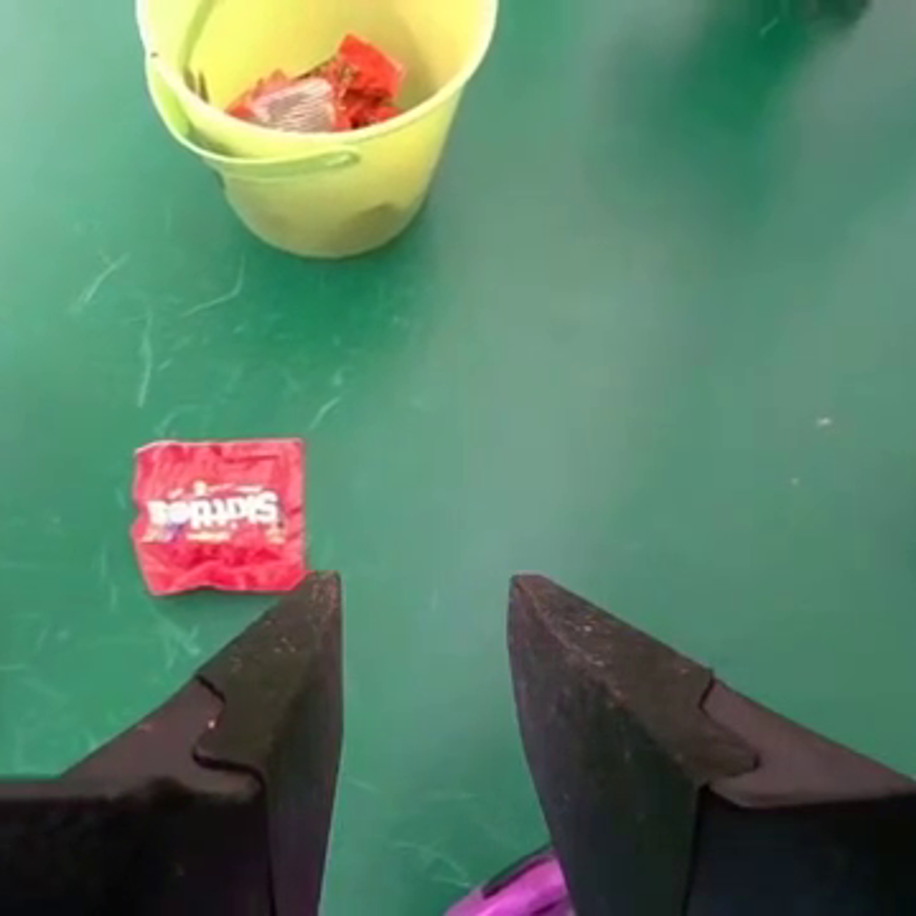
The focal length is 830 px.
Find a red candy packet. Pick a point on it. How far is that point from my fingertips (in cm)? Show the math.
Where the fingertips would meet: at (429, 610), depth ≈ 11.0 cm
Red candy packet: at (220, 530), depth ≈ 37.7 cm
Ahead = object depth - fingertip depth = 37.7 - 11.0 = 26.7 cm
Right of the fingertips ≈ -7.1 cm
Down from the fingertips ≈ 1.0 cm
Distance = sqrt(ahead^2 + right^2 + down^2) = sqrt(26.7^2 + (-7.1)^2 + 1.0^2) = 27.6 cm
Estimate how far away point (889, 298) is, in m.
0.419
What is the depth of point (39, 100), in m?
0.459
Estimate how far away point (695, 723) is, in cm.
6.7
